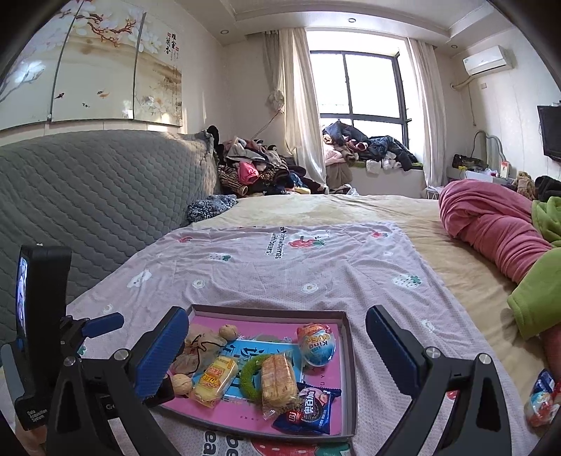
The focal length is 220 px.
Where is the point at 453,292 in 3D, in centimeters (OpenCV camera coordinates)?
(41.9, 11.3, 38.3)

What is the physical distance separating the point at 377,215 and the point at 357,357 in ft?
2.803

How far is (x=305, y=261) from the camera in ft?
1.888

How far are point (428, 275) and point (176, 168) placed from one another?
1319 mm

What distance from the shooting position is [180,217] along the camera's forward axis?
1.128 metres

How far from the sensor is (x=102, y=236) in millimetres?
611

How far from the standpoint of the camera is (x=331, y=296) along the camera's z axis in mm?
430

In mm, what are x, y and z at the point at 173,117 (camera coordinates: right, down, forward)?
(-832, -1003, 1328)

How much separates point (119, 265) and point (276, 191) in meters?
1.352

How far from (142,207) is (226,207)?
1.825 feet

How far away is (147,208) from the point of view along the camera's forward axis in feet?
2.893

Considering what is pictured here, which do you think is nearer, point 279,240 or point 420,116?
point 279,240

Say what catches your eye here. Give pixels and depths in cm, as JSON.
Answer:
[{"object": "tray", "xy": [351, 354], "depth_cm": 27.7}]

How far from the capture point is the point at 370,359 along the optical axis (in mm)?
281

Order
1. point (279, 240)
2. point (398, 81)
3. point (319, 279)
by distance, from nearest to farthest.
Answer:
point (319, 279) < point (279, 240) < point (398, 81)

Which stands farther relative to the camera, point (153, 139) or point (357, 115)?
point (357, 115)

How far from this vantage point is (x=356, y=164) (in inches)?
95.83

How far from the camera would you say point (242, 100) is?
7.454 ft
